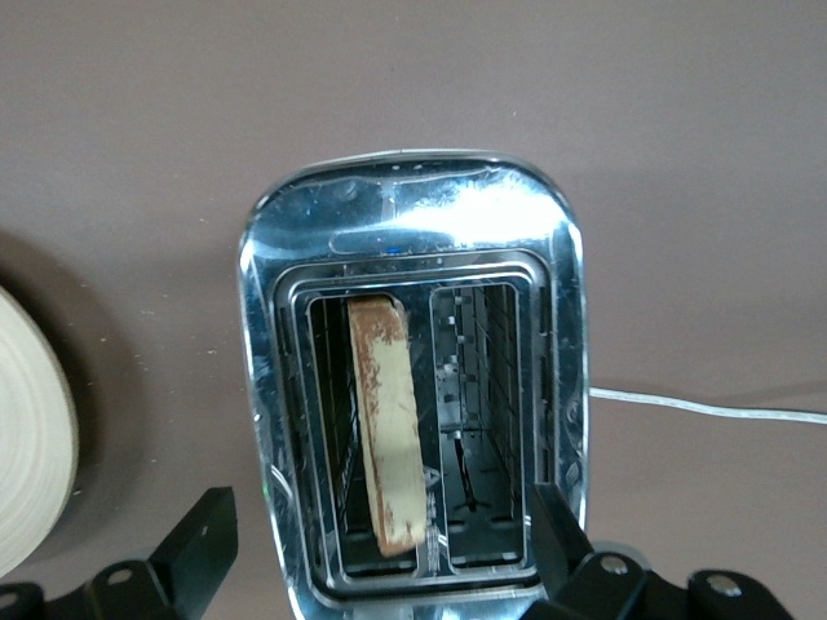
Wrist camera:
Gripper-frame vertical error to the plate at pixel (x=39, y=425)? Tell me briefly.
It's 5.1cm down.
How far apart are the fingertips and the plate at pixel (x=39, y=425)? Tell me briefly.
The fingertips are 34.9cm from the plate.
